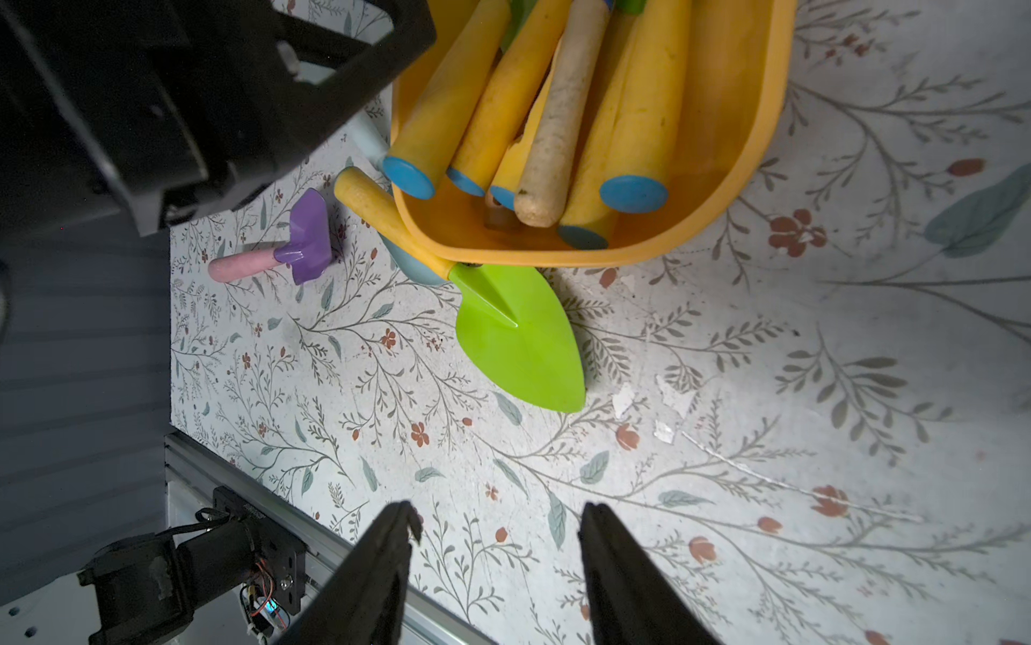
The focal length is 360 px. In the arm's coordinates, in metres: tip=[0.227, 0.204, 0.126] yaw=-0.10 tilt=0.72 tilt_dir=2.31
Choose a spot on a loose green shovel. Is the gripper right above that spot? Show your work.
Loose green shovel: pixel (518, 346)
Going straight down, the gripper lands at: (622, 417)
Offset right in the picture ≈ -0.062 m
Offset up in the picture ≈ 0.032 m
Picture right, in the arm's axes = (cos(yaw), sin(yaw)) = (cos(-0.10), sin(-0.10)) = (0.995, -0.100)
Picture up, in the arm's axes = (-sin(yaw), cos(yaw)) = (0.100, 0.995)
Move = offset right × picture right + offset up × picture up = -0.062 × (0.995, -0.100) + 0.032 × (0.100, 0.995) = (-0.058, 0.038) m
Target = tip + move = (0.227, 0.204) + (-0.058, 0.038) = (0.169, 0.242) m
Length of the move = √((-0.058)² + 0.038²) = 0.069 m
Lined up (within 0.02 m)? 0.069 ≥ 0.02, so no
